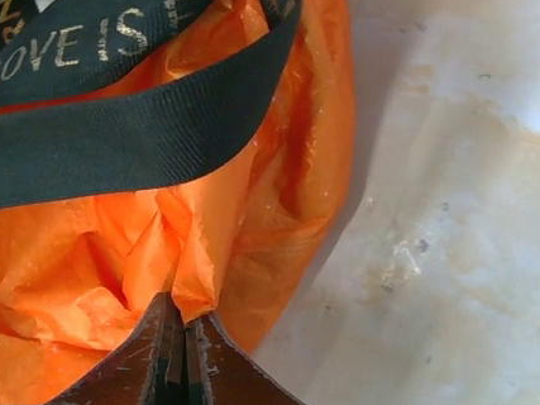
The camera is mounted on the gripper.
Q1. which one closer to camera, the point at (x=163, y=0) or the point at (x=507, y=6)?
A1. the point at (x=163, y=0)

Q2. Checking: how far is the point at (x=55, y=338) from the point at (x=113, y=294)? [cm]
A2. about 2.5 centimetres

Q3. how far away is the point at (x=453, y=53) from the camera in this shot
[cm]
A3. about 15.6 centimetres

